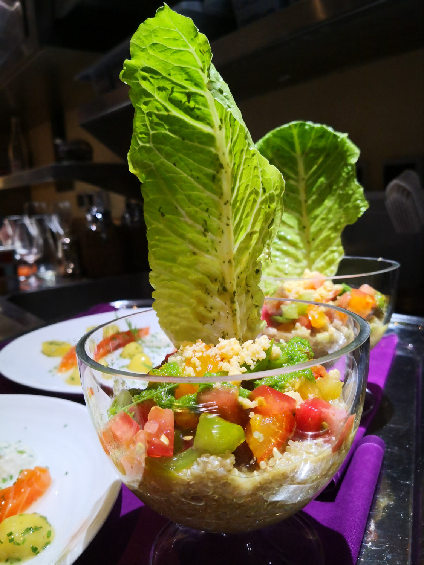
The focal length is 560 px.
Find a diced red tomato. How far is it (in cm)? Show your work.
Position in the image: (320, 417)
Endpoints: (296, 412), (344, 422)
Size in pixels = sqrt((344 - 296)^2 + (422 - 412)^2) = 49 px
Actual size ≈ 2.2 cm
Depth = focal length * actual size / size in pixels = 560 * 2.2 / 49 = 25.1 cm
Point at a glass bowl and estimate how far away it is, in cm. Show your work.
Position in the image: (345, 291)
Endpoints: (264, 292), (395, 291)
Size in pixels = sqrt((395 - 264)^2 + (292 - 291)^2) = 131 px
Actual size ≈ 9.2 cm
Depth = focal length * actual size / size in pixels = 560 * 9.2 / 131 = 39.3 cm
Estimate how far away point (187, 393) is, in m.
0.24
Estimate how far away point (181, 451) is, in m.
0.24
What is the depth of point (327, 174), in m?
0.45
